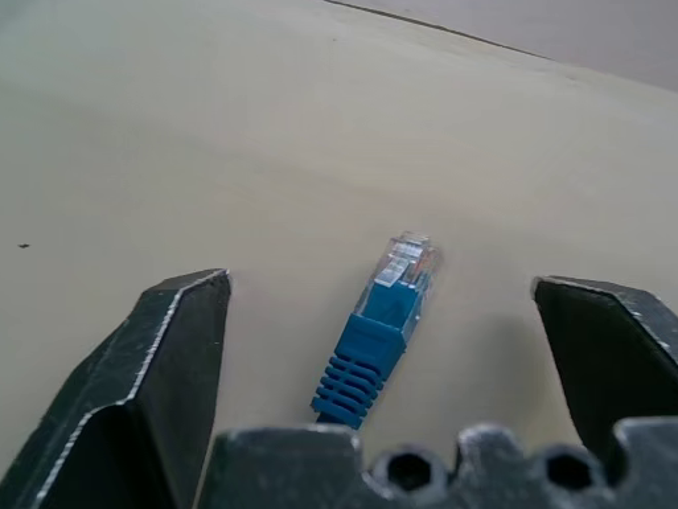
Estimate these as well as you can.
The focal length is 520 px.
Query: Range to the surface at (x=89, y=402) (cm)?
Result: Looks like 5.8 centimeters.
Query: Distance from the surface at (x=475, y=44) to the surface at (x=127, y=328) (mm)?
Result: I'd say 124 millimeters.
